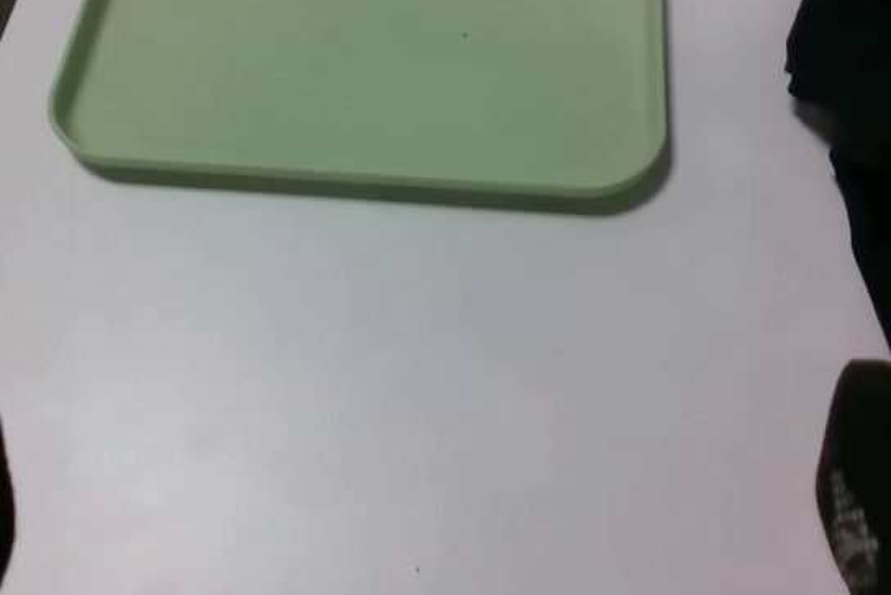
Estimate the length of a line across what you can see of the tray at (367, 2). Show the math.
Actual size ≈ 25.4 cm
Edge pixels: (84, 2), (662, 2)
Size in the image = 662 - 84 = 578 px
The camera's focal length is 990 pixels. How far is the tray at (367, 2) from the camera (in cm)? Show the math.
Distance = focal length · actual size / size in the image = 990 · 25.4 / 578 = 43.5 cm
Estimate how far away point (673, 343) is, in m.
0.365
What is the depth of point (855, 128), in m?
0.376
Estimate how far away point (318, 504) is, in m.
0.340
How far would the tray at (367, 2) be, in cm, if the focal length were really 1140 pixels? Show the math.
Distance = focal length · actual size / size in the image = 1140 · 25.4 / 578 = 50.1 cm
